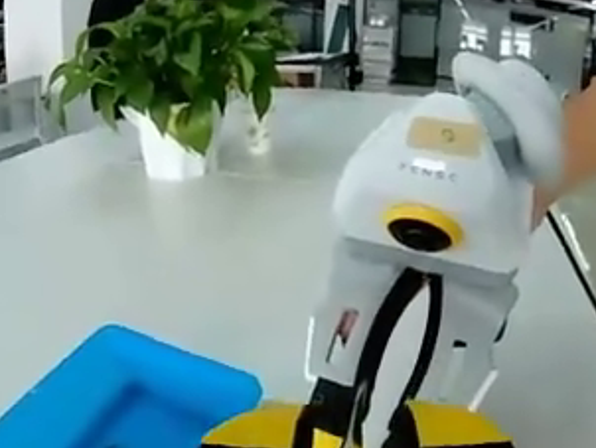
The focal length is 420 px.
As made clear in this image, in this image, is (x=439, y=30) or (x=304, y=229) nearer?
(x=304, y=229)

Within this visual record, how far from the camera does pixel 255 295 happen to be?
38.1 cm

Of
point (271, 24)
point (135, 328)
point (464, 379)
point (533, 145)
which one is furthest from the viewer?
point (271, 24)

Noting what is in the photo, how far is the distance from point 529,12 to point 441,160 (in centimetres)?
609.8

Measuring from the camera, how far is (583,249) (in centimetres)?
202.7

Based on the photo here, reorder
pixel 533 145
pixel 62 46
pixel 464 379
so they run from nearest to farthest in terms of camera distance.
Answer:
pixel 533 145 → pixel 464 379 → pixel 62 46

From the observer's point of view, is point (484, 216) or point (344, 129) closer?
point (484, 216)

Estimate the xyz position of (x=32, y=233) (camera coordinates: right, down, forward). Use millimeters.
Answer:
(-370, 15, 492)

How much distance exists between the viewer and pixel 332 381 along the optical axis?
169 mm

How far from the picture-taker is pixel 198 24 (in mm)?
503

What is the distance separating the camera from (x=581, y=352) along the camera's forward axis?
0.277m

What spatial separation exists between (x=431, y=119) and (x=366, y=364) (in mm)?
103

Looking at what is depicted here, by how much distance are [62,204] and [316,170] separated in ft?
1.413

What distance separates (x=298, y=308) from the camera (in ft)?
1.181

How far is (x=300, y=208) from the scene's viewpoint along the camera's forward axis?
1.844 ft

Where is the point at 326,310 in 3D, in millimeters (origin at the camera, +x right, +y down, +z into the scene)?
(12, 39, 183)

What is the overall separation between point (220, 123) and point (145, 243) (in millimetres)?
225

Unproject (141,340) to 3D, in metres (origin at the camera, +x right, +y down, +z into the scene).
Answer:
(-0.101, 0.073, 0.245)

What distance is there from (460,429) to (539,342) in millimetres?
270

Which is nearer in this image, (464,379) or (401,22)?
(464,379)

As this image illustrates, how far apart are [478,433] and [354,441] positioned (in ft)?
0.277

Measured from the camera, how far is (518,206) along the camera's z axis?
5.27 inches

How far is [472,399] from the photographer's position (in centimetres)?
14.8
